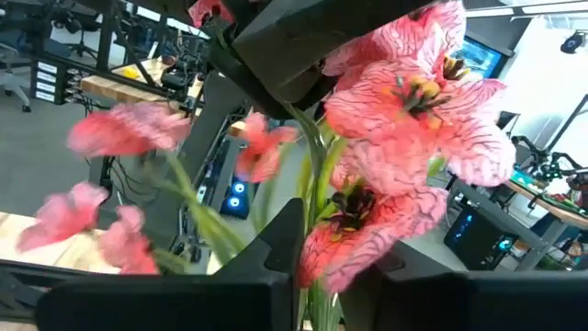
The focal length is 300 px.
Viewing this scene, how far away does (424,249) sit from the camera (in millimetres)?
2740

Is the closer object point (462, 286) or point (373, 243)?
point (462, 286)

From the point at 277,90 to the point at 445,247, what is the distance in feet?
10.87

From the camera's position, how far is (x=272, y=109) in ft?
0.36

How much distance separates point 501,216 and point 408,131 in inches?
128.90

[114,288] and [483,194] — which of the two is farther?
[483,194]

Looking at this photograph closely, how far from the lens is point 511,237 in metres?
2.55

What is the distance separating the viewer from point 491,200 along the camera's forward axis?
298.7 centimetres

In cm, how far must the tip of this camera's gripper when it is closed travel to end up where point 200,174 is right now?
31.6

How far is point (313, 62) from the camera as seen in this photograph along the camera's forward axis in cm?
7.6

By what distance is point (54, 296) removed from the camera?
0.03m

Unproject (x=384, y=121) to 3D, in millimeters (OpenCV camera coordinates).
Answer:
(24, -11, 77)

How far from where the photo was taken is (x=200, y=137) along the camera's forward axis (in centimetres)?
40.9

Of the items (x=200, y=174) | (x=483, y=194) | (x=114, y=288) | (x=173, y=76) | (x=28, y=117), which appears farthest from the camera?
(x=483, y=194)

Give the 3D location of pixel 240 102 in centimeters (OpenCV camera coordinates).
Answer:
(-7.4, -8.6, 43.2)

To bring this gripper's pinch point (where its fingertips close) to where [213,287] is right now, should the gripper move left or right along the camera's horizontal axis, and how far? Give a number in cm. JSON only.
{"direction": "left", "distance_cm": 2.0}

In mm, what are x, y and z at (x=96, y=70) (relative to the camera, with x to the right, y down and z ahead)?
(-875, -414, 1332)

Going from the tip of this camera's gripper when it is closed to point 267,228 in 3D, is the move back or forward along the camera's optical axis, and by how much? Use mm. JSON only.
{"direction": "back", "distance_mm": 29}

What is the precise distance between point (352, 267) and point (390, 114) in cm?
3.9

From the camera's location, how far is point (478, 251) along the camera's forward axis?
105.30 inches

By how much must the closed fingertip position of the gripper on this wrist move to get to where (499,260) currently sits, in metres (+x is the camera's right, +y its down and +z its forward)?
(1.848, 0.860, 2.545)

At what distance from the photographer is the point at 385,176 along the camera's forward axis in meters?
0.07

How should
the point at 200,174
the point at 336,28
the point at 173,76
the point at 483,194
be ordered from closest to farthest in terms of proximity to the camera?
1. the point at 336,28
2. the point at 200,174
3. the point at 173,76
4. the point at 483,194

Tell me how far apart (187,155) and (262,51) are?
0.35 m

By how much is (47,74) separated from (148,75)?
0.41 metres

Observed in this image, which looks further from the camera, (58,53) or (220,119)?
(58,53)

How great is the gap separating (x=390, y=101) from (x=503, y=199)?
368.1 centimetres
